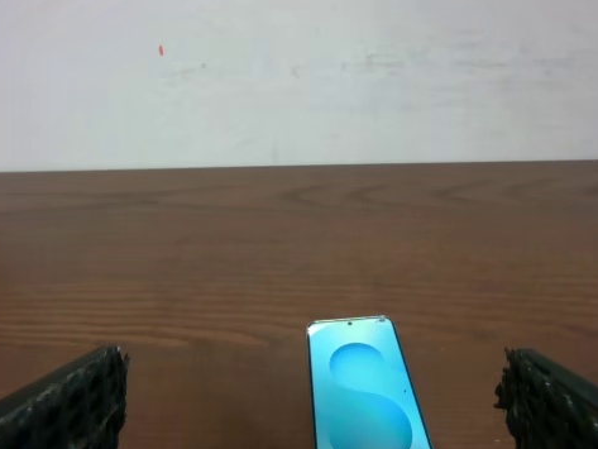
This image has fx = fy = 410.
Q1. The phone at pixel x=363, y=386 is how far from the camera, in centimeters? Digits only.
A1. 27.4

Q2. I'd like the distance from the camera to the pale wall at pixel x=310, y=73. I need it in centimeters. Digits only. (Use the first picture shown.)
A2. 55.2

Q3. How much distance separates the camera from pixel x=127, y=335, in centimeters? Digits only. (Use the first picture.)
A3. 33.3

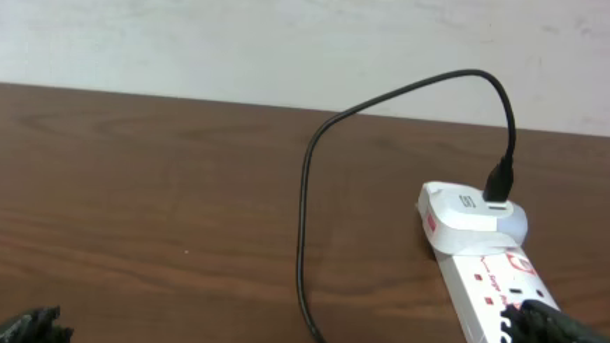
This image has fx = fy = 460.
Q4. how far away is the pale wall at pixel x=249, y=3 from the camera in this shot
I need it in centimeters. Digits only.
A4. 55.3

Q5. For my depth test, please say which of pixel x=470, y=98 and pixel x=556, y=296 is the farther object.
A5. pixel x=470, y=98

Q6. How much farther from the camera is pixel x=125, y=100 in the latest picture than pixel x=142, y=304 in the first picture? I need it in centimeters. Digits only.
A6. 22.2

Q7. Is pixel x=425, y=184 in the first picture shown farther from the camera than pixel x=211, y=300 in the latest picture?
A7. Yes

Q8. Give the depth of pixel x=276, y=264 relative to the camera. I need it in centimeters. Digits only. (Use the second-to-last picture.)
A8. 40.8

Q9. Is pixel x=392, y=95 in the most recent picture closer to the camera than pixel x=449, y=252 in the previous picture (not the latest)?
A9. No

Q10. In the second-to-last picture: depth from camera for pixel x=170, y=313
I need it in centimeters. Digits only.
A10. 35.4

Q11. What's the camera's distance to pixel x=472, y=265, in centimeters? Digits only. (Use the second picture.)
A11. 32.4

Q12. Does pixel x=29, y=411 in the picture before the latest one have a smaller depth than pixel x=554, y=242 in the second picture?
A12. Yes

